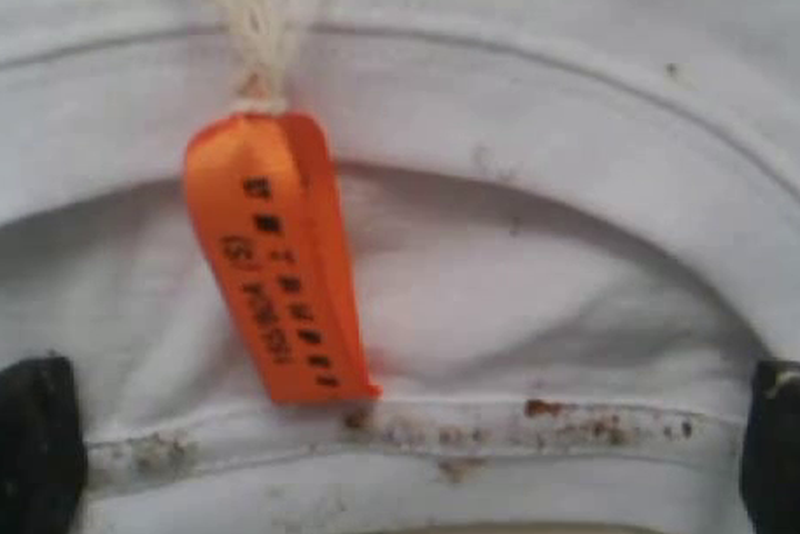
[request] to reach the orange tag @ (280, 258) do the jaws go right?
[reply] no
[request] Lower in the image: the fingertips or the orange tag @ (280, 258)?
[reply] the fingertips
